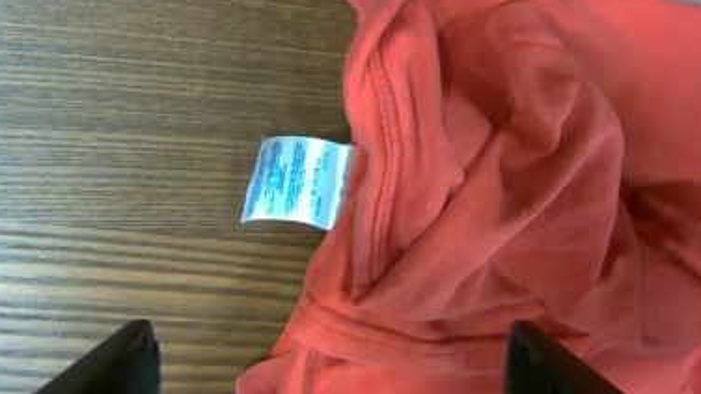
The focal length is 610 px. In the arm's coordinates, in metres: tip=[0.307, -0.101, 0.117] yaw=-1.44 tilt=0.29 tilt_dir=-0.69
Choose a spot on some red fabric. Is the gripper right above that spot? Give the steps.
Red fabric: pixel (640, 174)
Going straight down, the gripper lands at: (256, 139)
Error right in the picture ≈ 0.155 m
Error up in the picture ≈ -0.019 m
Picture right, in the arm's axes = (cos(yaw), sin(yaw)) = (cos(-1.44), sin(-1.44)) = (0.130, -0.991)
Picture up, in the arm's axes = (-sin(yaw), cos(yaw)) = (0.991, 0.130)
Move = error right × picture right + error up × picture up = 0.155 × (0.130, -0.991) + (-0.019) × (0.991, 0.130) = (0.001, -0.156) m
Goal = tip + move = (0.307, -0.101) + (0.001, -0.156) = (0.308, -0.257) m
Length of the move = √(0.001² + (-0.156)²) = 0.156 m
Lined up (within 0.02 m)? 0.156 ≥ 0.02, so no
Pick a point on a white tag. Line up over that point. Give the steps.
White tag: pixel (304, 165)
Going straight down, the gripper lands at: (256, 139)
Error right in the picture ≈ 0.016 m
Error up in the picture ≈ -0.009 m
Picture right, in the arm's axes = (cos(yaw), sin(yaw)) = (cos(-1.44), sin(-1.44)) = (0.130, -0.991)
Picture up, in the arm's axes = (-sin(yaw), cos(yaw)) = (0.991, 0.130)
Move = error right × picture right + error up × picture up = 0.016 × (0.130, -0.991) + (-0.009) × (0.991, 0.130) = (-0.007, -0.017) m
Goal = tip + move = (0.307, -0.101) + (-0.007, -0.017) = (0.300, -0.118) m
Length of the move = √((-0.007)² + (-0.017)²) = 0.018 m
Lined up before moving (within 0.02 m)? 0.018 < 0.02, so yes
